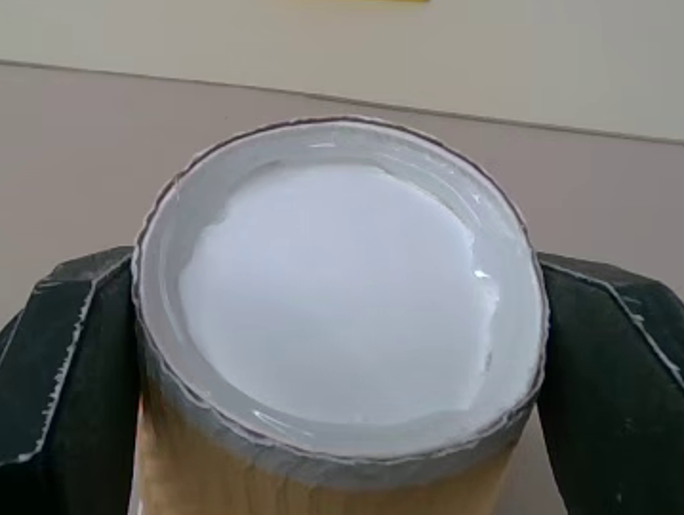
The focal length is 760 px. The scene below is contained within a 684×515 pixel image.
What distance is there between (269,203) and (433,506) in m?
0.043

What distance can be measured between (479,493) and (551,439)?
1.3 cm

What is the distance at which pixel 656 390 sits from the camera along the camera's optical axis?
0.070 m

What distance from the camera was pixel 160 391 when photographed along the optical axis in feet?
0.276

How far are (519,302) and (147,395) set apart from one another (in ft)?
0.149

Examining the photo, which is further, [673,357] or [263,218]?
[263,218]

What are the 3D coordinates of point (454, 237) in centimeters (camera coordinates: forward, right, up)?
(9.9, 1.4, 0.3)

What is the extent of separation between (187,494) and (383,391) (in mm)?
28

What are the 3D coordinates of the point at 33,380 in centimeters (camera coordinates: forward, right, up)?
(6.3, -2.7, -1.1)

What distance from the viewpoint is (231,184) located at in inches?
3.97

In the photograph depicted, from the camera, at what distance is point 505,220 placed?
0.100m

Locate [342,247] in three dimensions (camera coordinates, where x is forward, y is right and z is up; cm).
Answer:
(9.7, 0.0, 0.1)

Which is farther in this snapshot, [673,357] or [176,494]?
[176,494]

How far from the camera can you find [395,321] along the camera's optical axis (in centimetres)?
8.9

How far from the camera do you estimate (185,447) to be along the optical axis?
3.33 inches

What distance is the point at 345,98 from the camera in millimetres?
240

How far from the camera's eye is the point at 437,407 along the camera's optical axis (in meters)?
0.082

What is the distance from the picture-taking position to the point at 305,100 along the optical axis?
238mm

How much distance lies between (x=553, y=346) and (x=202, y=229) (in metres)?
0.045
